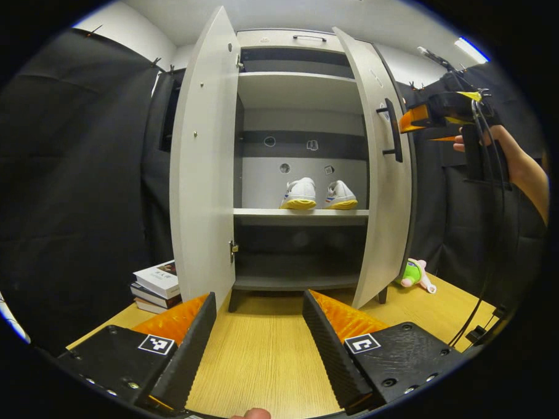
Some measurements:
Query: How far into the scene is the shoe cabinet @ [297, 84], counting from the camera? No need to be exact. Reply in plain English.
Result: Estimated at 21 in.
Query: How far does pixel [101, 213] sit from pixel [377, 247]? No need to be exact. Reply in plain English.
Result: I get 37 in.
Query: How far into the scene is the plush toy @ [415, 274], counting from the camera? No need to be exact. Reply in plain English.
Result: I'd say 22 in.
